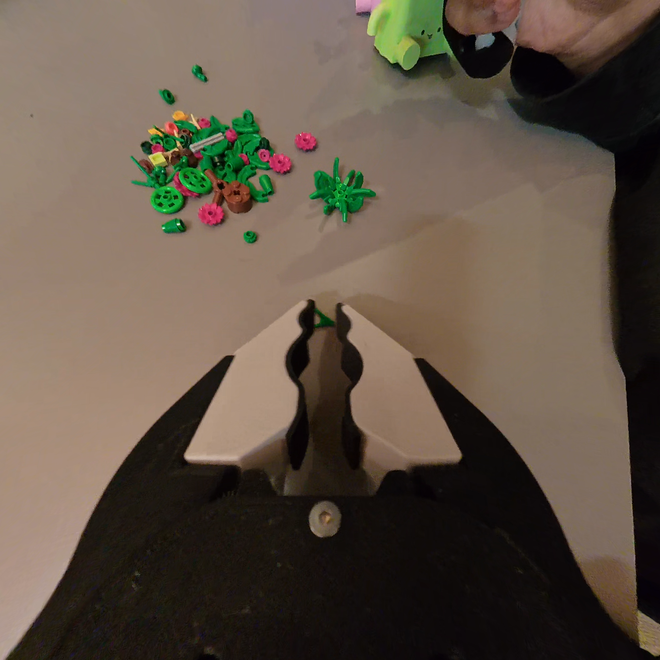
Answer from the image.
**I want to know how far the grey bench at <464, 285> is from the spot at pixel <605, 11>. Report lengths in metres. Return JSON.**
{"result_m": 0.171}

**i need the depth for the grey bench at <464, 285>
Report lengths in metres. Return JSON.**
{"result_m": 0.182}

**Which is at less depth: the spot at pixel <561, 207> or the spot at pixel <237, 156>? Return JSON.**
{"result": "spot at pixel <237, 156>"}

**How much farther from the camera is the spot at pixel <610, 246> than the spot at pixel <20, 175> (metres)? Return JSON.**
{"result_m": 0.037}

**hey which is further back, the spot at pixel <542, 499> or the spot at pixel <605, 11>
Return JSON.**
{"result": "spot at pixel <605, 11>"}

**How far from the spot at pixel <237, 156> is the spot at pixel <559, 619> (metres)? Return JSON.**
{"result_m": 0.229}

